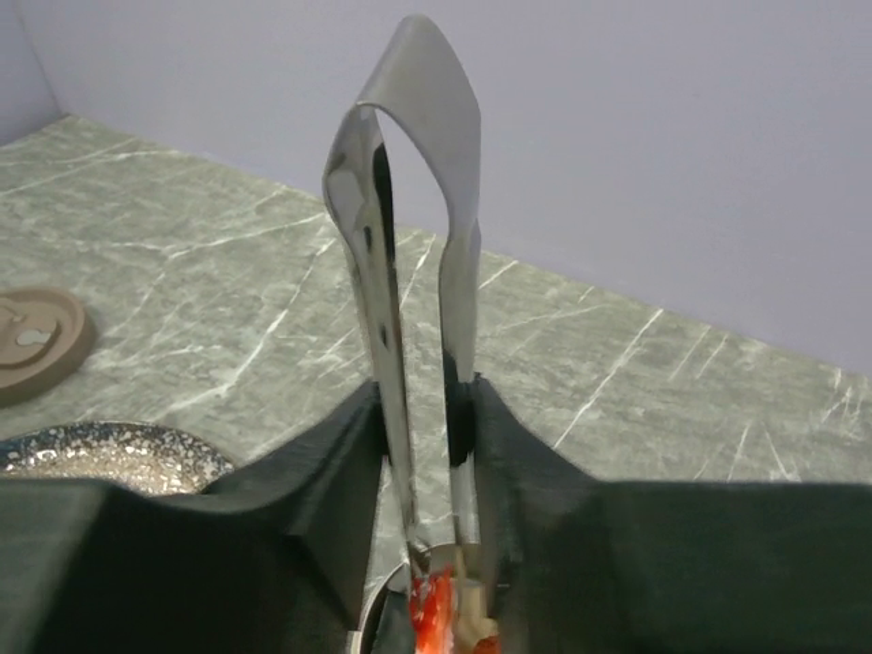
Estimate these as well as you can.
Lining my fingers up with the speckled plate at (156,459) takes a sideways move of 194 millimeters to the left.
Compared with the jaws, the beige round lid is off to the left.
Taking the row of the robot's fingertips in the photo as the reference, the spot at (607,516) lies below it.
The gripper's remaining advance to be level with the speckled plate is 78 millimeters.
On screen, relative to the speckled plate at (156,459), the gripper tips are higher.
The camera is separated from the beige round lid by 429 millimeters.
